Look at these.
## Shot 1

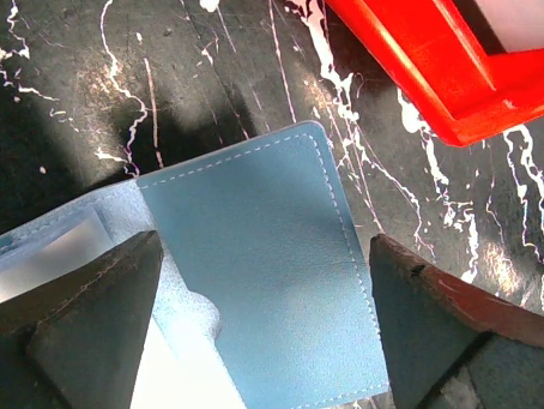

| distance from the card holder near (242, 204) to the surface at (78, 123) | 0.056 metres |
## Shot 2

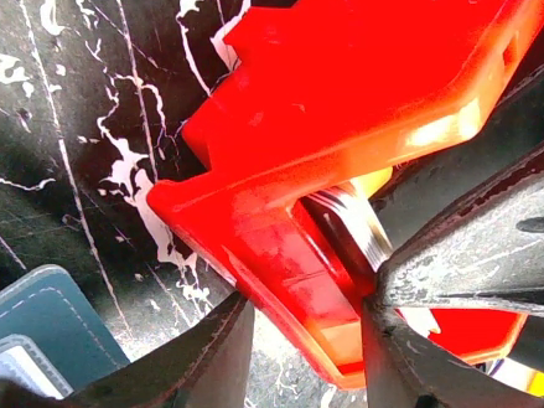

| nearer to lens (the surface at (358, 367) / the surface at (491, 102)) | the surface at (491, 102) |
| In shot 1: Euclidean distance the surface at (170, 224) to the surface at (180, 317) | 0.036 metres |
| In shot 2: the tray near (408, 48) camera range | 0.098 metres |
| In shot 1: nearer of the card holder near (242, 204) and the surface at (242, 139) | the card holder near (242, 204) |
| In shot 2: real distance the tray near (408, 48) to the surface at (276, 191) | 0.039 metres |
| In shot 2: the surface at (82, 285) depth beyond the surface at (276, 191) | 0.023 metres |
